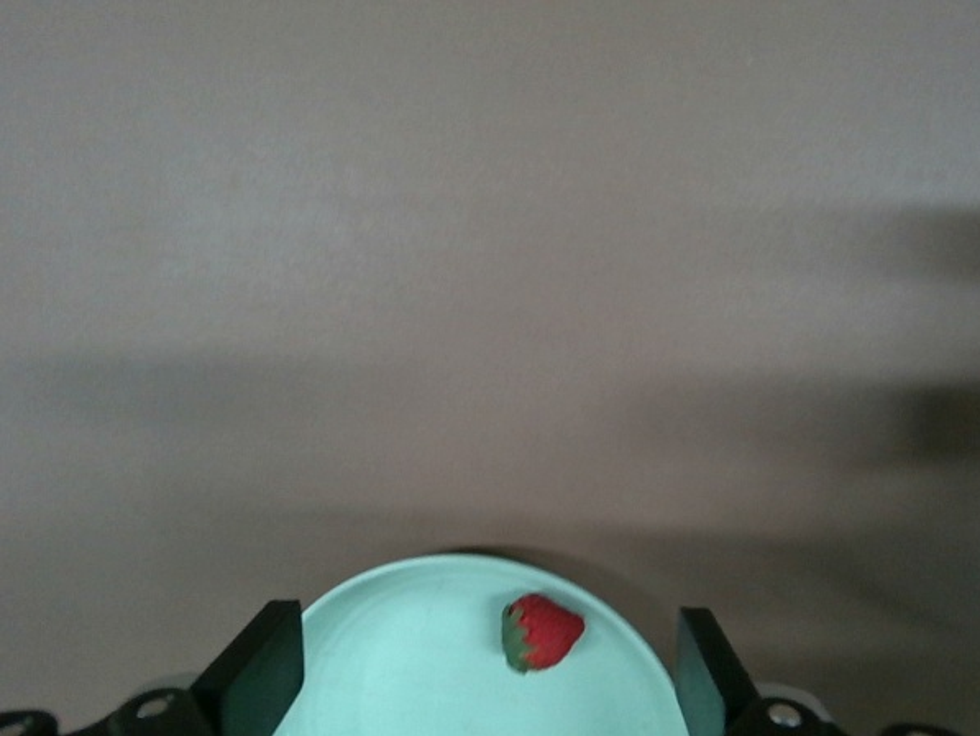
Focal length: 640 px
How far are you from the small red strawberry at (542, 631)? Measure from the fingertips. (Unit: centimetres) 10.5cm.
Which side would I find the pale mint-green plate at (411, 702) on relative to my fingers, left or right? Left.
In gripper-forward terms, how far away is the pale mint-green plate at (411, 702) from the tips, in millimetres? 130mm.
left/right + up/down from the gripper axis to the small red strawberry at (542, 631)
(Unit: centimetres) Right 1.5cm, then down 4.1cm.
